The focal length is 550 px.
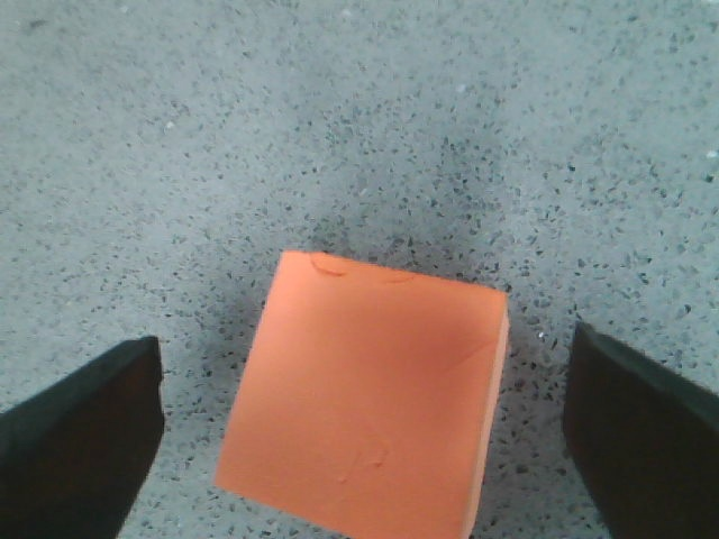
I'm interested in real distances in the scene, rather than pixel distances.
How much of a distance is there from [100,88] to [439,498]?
9.51 inches

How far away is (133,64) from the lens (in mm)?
265

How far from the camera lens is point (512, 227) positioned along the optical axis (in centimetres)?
19.3

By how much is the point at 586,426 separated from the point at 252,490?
0.258ft

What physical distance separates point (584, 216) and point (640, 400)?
120 millimetres

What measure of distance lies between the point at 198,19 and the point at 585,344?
23.9 cm

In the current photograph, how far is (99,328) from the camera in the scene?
0.227 metres

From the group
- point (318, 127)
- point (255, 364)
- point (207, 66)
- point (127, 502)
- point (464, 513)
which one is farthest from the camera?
point (207, 66)

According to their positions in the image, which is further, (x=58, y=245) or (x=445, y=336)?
(x=58, y=245)

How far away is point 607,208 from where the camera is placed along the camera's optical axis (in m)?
0.186

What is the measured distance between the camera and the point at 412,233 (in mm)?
202

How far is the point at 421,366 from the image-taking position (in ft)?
0.422

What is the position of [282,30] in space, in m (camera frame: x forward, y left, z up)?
(0.246, 0.035, 0.095)

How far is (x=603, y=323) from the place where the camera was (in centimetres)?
17.6

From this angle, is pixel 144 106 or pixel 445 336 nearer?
pixel 445 336

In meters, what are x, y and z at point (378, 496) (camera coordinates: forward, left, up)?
(0.123, -0.004, -0.056)

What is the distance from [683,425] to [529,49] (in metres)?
0.173

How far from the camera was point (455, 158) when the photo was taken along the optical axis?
0.677ft

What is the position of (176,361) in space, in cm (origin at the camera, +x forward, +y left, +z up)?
(21.3, 7.1, -4.5)

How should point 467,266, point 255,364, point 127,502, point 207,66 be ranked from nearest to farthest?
point 127,502 → point 255,364 → point 467,266 → point 207,66

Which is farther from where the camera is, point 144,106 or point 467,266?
point 144,106

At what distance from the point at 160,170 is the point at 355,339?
0.149m

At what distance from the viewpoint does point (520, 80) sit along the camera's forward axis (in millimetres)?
209
